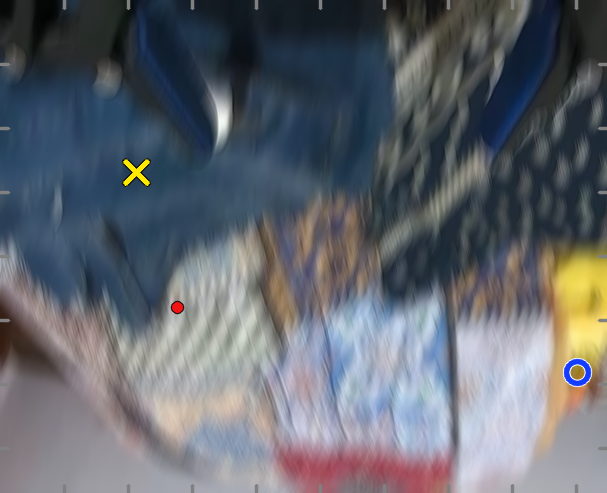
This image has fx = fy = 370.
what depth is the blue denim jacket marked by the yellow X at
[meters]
0.214 metres
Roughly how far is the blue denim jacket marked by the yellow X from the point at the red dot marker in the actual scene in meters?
0.134 metres
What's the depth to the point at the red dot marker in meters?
0.306 metres
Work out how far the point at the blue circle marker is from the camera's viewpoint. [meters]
0.303 metres
